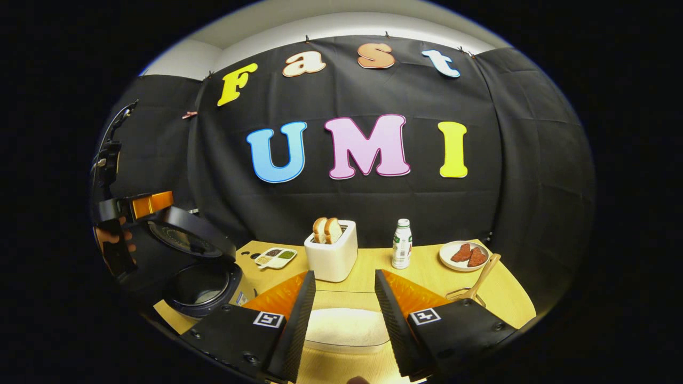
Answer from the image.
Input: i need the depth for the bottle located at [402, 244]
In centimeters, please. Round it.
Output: About 52 cm.
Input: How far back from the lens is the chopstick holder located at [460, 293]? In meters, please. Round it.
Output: Somewhere near 0.34 m.
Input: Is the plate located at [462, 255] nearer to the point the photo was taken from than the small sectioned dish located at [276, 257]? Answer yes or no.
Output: Yes.
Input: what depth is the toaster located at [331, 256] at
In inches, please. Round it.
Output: Approximately 19 in.
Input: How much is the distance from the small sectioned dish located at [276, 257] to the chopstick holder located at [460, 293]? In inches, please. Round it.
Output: Straight line: 28 in.
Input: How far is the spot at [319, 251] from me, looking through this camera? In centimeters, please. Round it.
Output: The spot at [319, 251] sits about 48 cm away.
